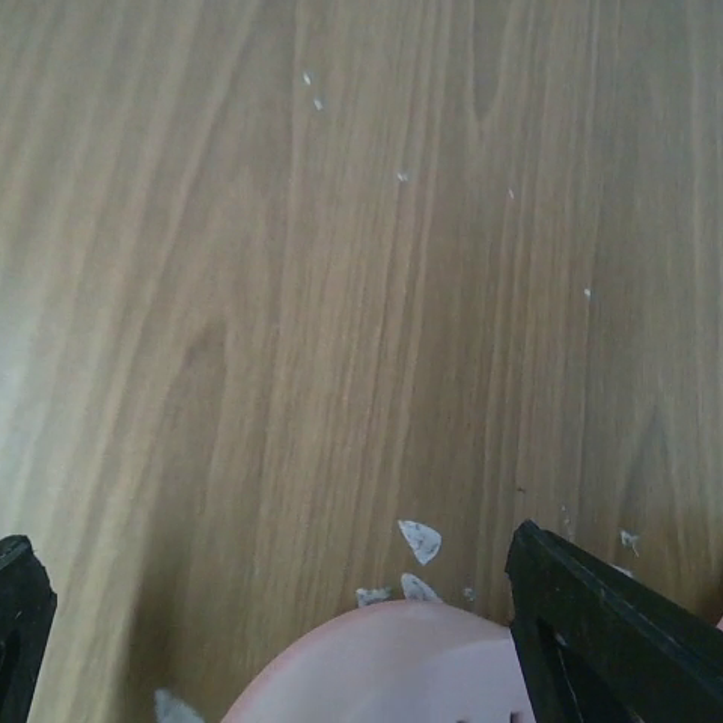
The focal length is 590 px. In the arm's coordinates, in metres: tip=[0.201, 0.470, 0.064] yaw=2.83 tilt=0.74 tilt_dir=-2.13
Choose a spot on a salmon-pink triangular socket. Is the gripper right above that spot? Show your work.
Salmon-pink triangular socket: pixel (405, 658)
Where the gripper would land: (236, 550)
Error right in the image: about 0.032 m
Error up in the image: about -0.021 m
Image right, in the arm's axes = (cos(yaw), sin(yaw)) = (cos(2.83), sin(2.83)) = (-0.952, 0.307)
Image up, in the arm's axes = (-sin(yaw), cos(yaw)) = (-0.307, -0.952)
Move = error right * image right + error up * image up = 0.032 * (-0.952, 0.307) + (-0.021) * (-0.307, -0.952) = (-0.024, 0.030) m
Goal = tip + move = (0.201, 0.470) + (-0.024, 0.030) = (0.177, 0.500) m
Distance to move = sqrt((-0.024)^2 + 0.030^2) = 0.038 m
Lined up (within 0.02 m)? 0.038 >= 0.02, so no
